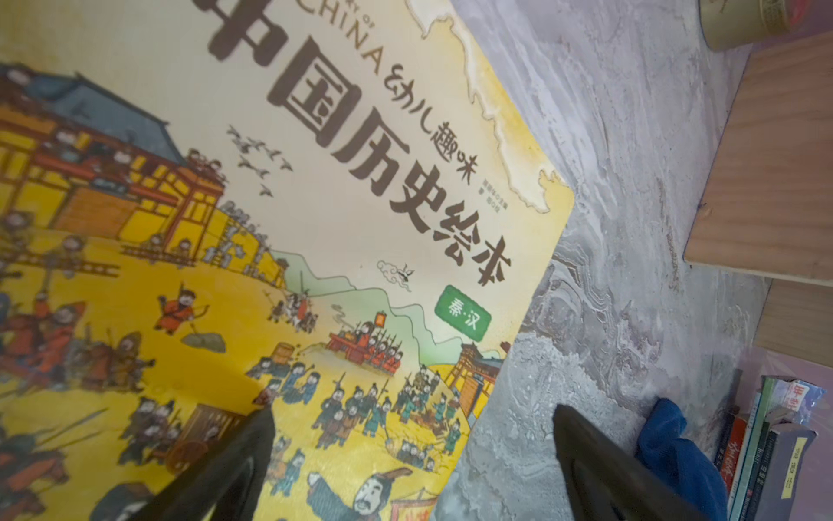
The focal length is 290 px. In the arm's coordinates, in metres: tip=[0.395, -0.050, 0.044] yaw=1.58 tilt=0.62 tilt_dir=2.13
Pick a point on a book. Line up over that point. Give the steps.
Book: at (287, 199)
Spot straight below the gripper: (376, 376)
Offset right in the picture ≈ -0.029 m
Offset up in the picture ≈ 0.067 m
Picture right, in the arm's axes = (cos(yaw), sin(yaw)) = (cos(1.58), sin(1.58)) = (-0.009, 1.000)
Picture up, in the arm's axes = (-sin(yaw), cos(yaw)) = (-1.000, -0.009)
Move = offset right × picture right + offset up × picture up = -0.029 × (-0.009, 1.000) + 0.067 × (-1.000, -0.009) = (-0.067, -0.030) m
Goal = tip + move = (0.395, -0.050) + (-0.067, -0.030) = (0.328, -0.080) m
Distance to move = √((-0.067)² + (-0.030)²) = 0.073 m
Lined up before moving (within 0.02 m)? 0.073 ≥ 0.02, so no
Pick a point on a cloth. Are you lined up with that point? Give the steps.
Cloth: at (669, 454)
Spot straight below the gripper: (376, 376)
Offset right in the picture ≈ 0.279 m
Offset up in the picture ≈ -0.148 m
Picture right, in the arm's axes = (cos(yaw), sin(yaw)) = (cos(1.58), sin(1.58)) = (-0.009, 1.000)
Picture up, in the arm's axes = (-sin(yaw), cos(yaw)) = (-1.000, -0.009)
Move = offset right × picture right + offset up × picture up = 0.279 × (-0.009, 1.000) + (-0.148) × (-1.000, -0.009) = (0.145, 0.280) m
Goal = tip + move = (0.395, -0.050) + (0.145, 0.280) = (0.540, 0.230) m
Distance to move = √(0.145² + 0.280²) = 0.315 m
Lined up (within 0.02 m)? 0.315 ≥ 0.02, so no
